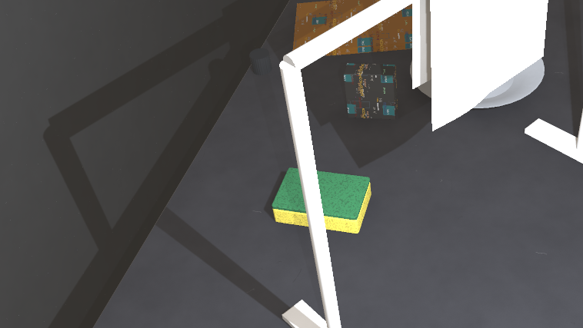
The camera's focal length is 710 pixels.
Seen from the camera, which is farther off, the spot at pixel [197, 16] or the box seen at [371, 91]?
(A) the spot at pixel [197, 16]
(B) the box seen at [371, 91]
Answer: (A) the spot at pixel [197, 16]
Which is at a greater distance from the camera, the spot at pixel [393, 39] or the sponge seen at [335, 197]?
(A) the spot at pixel [393, 39]
(B) the sponge seen at [335, 197]
Answer: (A) the spot at pixel [393, 39]
Is the spot at pixel [341, 7] more remote from the camera than the spot at pixel [445, 116]?
(A) No
(B) Yes
Answer: (B) Yes
Is the spot at pixel [108, 148] set back farther from the camera than the spot at pixel [573, 157]?
(A) Yes
(B) No
Answer: (A) Yes
